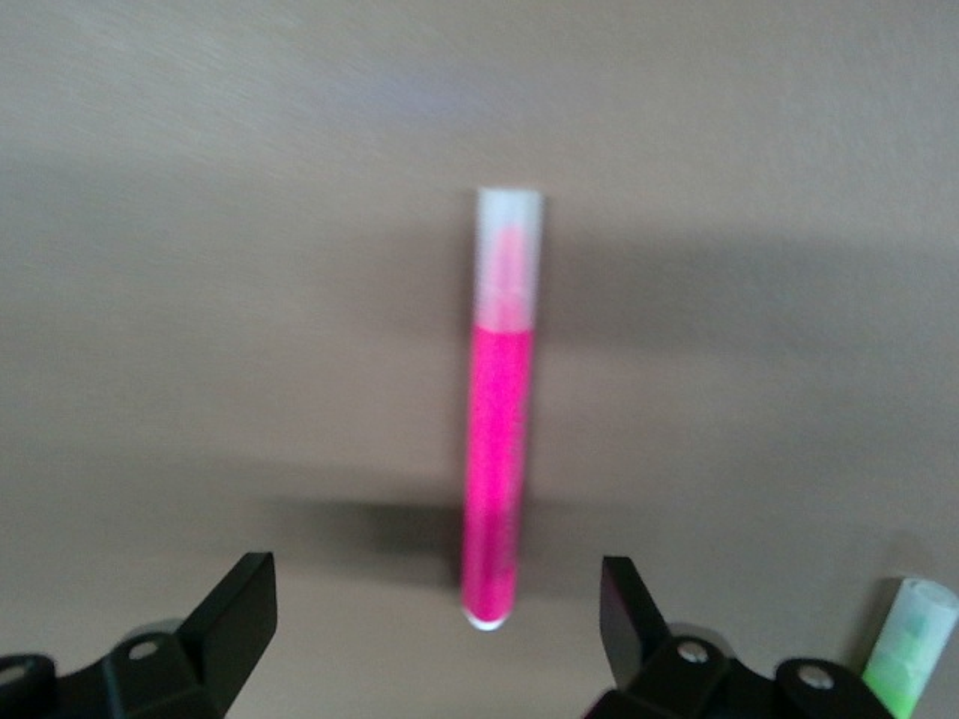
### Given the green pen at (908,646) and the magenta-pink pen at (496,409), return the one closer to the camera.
the magenta-pink pen

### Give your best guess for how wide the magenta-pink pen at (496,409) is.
17 mm

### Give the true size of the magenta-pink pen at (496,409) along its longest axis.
131 mm

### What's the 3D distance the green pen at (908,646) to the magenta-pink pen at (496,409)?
158 mm

